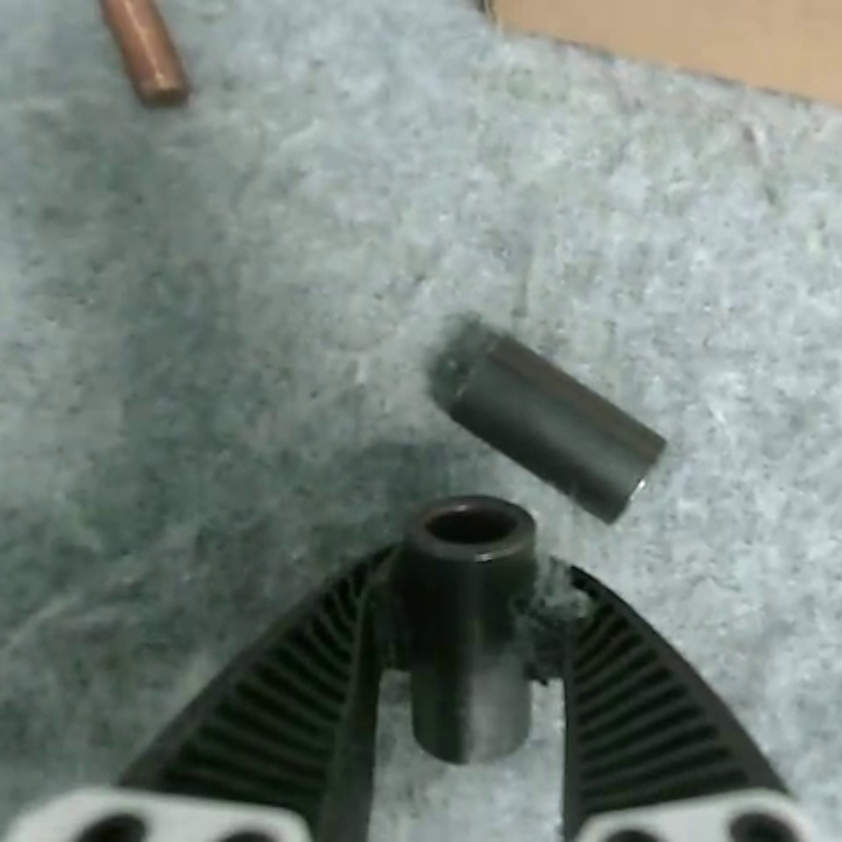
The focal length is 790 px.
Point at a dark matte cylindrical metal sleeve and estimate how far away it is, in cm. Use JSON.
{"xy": [574, 439], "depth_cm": 12.6}
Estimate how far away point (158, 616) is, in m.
0.127
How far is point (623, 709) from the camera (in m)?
0.091
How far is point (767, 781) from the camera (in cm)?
8.0
